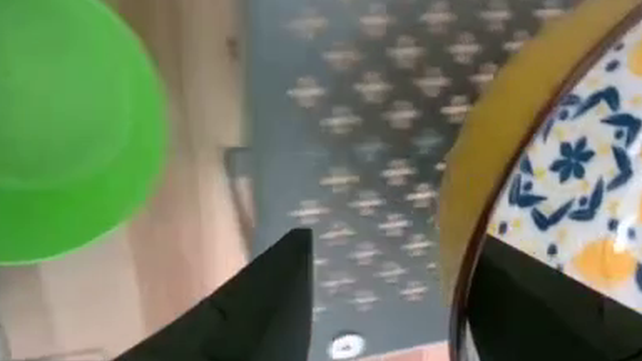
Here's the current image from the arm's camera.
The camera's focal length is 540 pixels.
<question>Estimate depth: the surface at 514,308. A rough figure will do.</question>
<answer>0.08m.</answer>
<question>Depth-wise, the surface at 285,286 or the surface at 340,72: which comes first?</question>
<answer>The surface at 285,286.</answer>
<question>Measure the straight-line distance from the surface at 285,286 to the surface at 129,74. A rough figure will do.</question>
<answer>0.19m.</answer>
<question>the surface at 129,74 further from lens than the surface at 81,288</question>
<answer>No.</answer>
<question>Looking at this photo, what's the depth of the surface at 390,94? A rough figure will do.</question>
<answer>0.13m.</answer>
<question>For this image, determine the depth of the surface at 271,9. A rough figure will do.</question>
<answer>0.12m.</answer>
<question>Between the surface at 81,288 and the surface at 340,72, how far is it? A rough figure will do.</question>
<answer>0.22m.</answer>
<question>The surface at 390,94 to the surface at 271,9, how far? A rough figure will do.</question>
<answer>0.04m.</answer>
